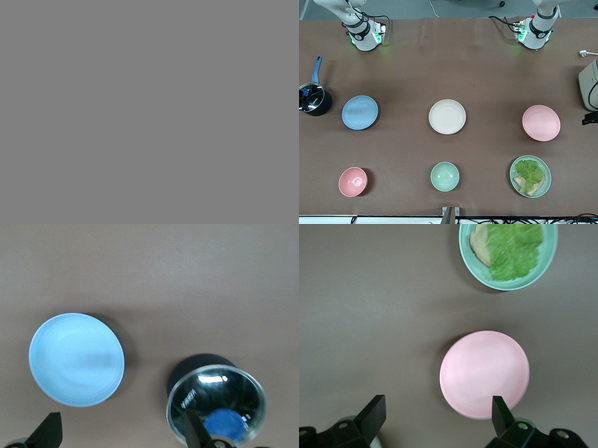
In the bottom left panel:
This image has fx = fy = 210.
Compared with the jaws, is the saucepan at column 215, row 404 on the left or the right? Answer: right
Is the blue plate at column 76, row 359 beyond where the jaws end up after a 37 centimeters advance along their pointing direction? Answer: nope
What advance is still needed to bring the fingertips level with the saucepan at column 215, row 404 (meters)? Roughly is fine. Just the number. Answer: 0.18
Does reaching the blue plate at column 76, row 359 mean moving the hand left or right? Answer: left
